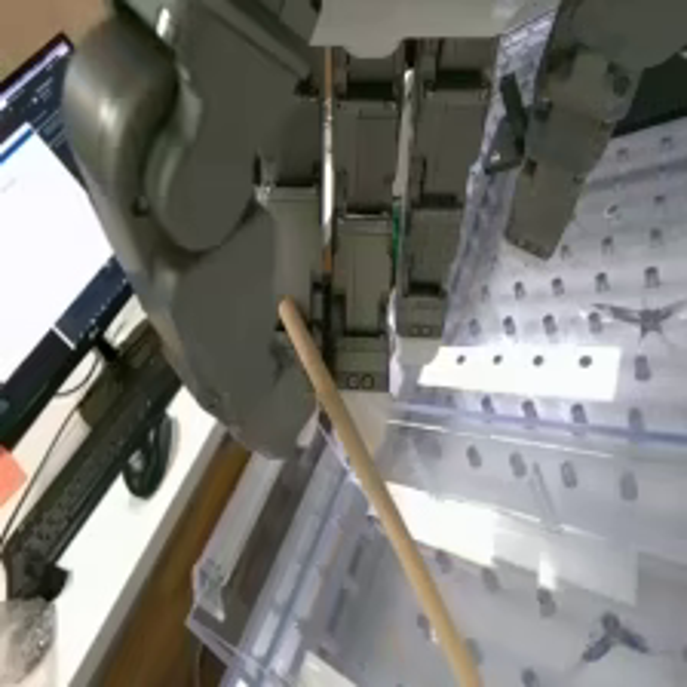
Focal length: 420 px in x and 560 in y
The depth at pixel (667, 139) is 28cm.
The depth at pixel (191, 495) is 52cm.
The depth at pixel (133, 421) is 66cm.
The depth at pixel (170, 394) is 66cm.
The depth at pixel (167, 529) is 50cm.
